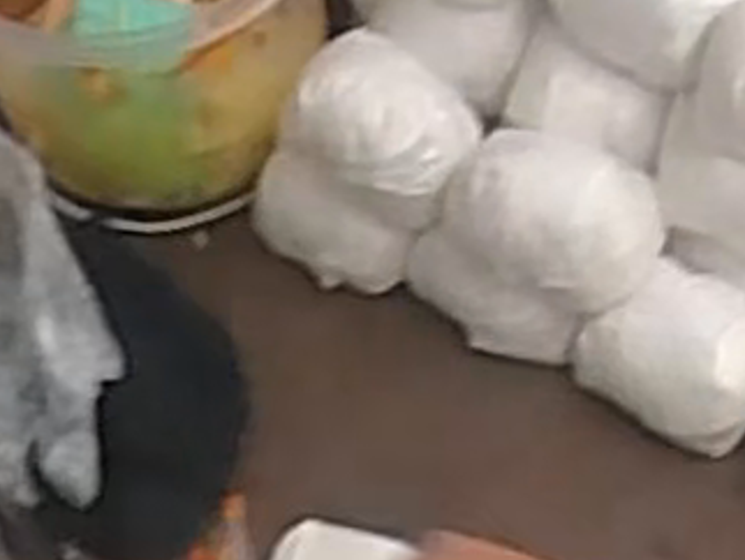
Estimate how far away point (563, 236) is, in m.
0.71
